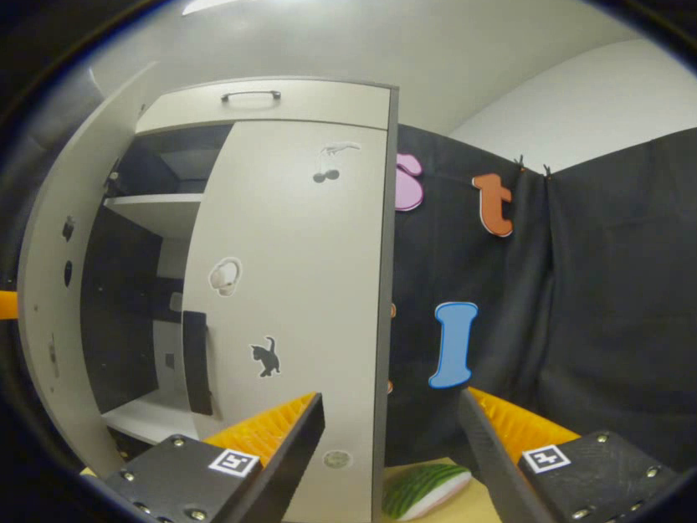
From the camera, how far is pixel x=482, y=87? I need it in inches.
About 54.0in.
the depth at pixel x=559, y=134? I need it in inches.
Roughly 37.5in from the viewpoint.
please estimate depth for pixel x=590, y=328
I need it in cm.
Around 59.9cm.
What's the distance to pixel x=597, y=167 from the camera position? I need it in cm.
63.3cm.
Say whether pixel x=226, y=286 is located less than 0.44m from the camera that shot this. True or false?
true
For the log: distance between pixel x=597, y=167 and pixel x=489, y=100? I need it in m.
Close to 1.311m.
